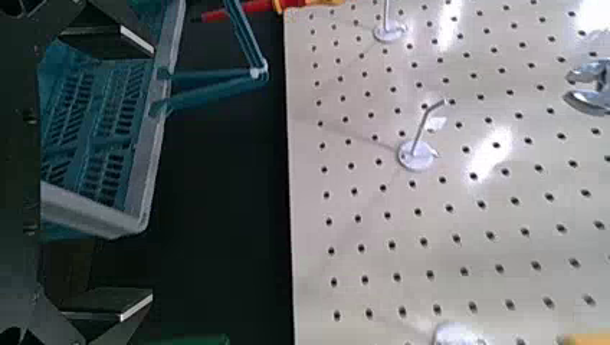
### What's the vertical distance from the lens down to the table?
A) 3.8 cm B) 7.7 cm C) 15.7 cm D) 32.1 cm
D)

